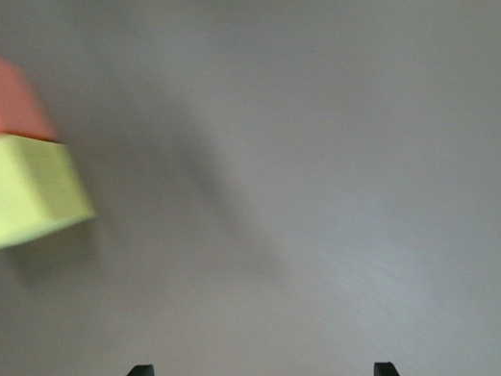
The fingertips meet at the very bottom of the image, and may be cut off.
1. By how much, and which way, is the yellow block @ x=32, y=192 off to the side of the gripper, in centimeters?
15.1 centimeters left, more or less.
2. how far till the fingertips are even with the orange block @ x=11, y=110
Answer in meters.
Around 0.109 meters to go.
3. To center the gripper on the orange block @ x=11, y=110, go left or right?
My answer: left.
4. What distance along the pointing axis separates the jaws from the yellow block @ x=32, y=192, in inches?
Roughly 3.1 inches ahead of the tips.
